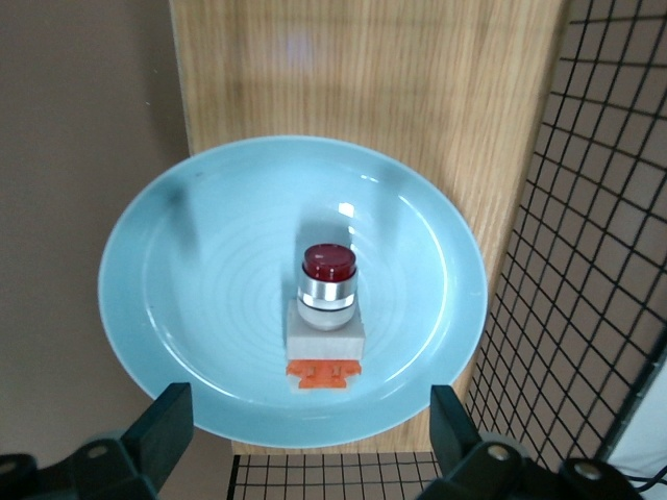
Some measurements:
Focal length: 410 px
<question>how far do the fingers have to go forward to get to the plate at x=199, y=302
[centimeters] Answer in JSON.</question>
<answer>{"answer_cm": 4.7}</answer>
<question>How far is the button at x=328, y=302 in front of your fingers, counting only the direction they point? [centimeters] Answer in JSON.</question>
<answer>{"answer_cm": 1.7}</answer>
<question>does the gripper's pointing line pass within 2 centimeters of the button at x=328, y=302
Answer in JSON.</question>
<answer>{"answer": false}</answer>
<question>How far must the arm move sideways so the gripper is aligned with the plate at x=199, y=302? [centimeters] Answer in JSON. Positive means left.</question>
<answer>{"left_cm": 6.1}</answer>
